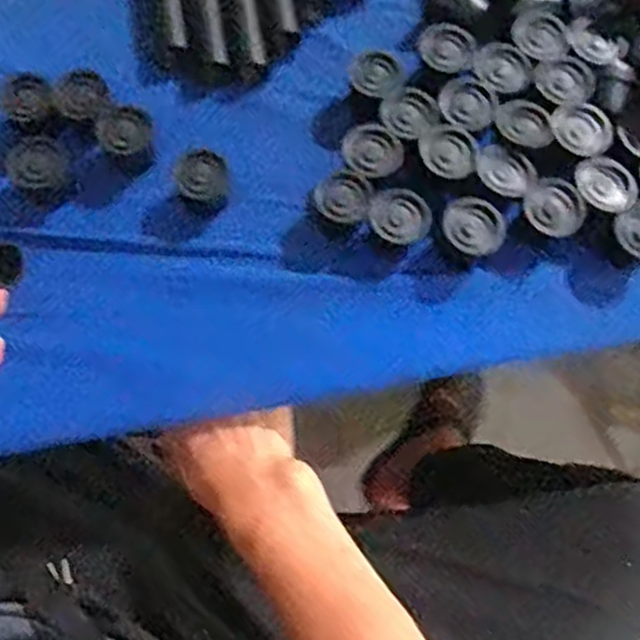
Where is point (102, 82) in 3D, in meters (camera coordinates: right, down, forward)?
(-0.137, -0.149, 0.464)

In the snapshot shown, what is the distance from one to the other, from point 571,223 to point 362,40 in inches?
7.38

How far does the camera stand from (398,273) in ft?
1.53

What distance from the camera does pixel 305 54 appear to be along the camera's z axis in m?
0.50

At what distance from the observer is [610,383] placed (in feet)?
3.70

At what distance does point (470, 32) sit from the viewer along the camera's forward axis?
49.5 centimetres

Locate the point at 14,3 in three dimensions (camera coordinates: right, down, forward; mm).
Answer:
(-206, -213, 498)

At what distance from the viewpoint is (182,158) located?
46.8 cm

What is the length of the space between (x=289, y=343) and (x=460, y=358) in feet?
0.35

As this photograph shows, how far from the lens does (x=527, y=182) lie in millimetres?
456

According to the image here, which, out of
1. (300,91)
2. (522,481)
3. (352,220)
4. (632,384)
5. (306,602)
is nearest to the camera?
(306,602)

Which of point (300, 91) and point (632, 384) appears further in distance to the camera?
point (632, 384)

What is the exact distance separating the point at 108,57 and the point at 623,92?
333 mm

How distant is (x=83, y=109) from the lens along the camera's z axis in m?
0.46

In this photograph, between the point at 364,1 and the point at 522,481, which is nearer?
the point at 364,1

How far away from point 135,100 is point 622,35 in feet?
1.05

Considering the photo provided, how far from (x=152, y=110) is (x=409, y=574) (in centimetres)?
36.7

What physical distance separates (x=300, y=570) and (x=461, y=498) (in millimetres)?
216

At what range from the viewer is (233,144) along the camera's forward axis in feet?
1.56

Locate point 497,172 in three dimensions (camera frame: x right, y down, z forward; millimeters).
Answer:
(109, -90, 458)

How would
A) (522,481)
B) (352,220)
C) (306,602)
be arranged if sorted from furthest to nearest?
(522,481) > (352,220) > (306,602)

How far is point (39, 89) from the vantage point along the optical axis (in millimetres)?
462

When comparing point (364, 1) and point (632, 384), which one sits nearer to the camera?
point (364, 1)
